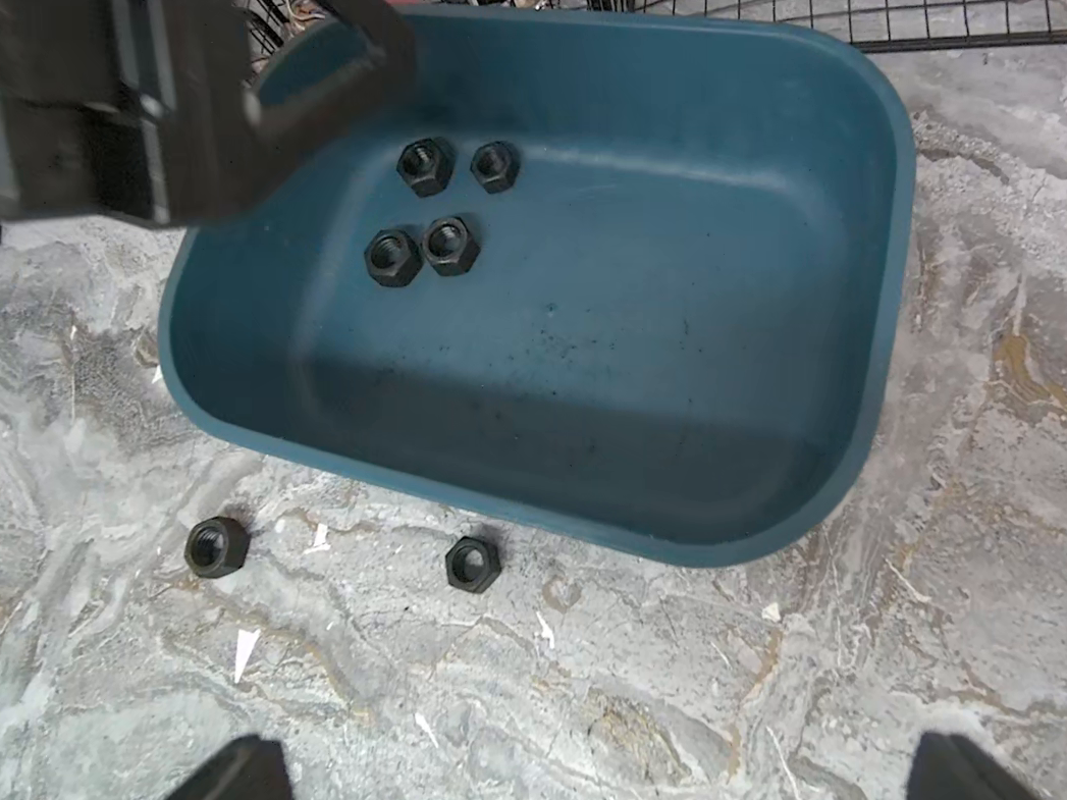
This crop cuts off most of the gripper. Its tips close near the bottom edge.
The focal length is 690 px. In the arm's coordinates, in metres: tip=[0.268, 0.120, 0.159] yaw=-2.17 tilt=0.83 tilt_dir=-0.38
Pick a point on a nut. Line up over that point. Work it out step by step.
Nut: at (394, 259)
Where the gripper would land: (712, 697)
Error right in the picture: about -0.132 m
Error up in the picture: about 0.167 m
Picture right, in the arm's axes = (cos(yaw), sin(yaw)) = (cos(-2.17), sin(-2.17)) = (-0.564, -0.826)
Picture up, in the arm's axes = (-sin(yaw), cos(yaw)) = (0.826, -0.564)
Move = error right * picture right + error up * picture up = -0.132 * (-0.564, -0.826) + 0.167 * (0.826, -0.564) = (0.212, 0.015) m
Goal = tip + move = (0.268, 0.120) + (0.212, 0.015) = (0.480, 0.135) m
Distance to move = sqrt(0.212^2 + 0.015^2) = 0.213 m
Lined up before the move (within 0.02 m)? 0.213 >= 0.02, so no
